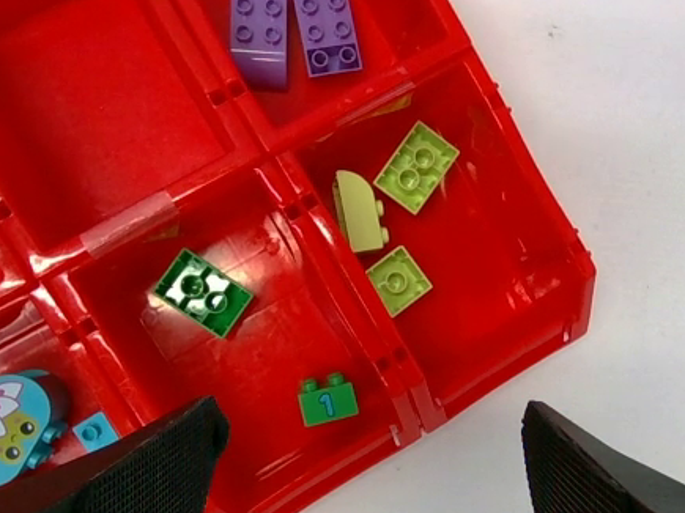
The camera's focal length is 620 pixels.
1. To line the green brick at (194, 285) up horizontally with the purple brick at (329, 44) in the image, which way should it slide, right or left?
Right
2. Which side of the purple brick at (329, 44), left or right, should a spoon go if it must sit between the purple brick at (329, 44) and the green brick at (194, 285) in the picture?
Left
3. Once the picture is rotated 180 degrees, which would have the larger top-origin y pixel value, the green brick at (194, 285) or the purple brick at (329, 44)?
The purple brick
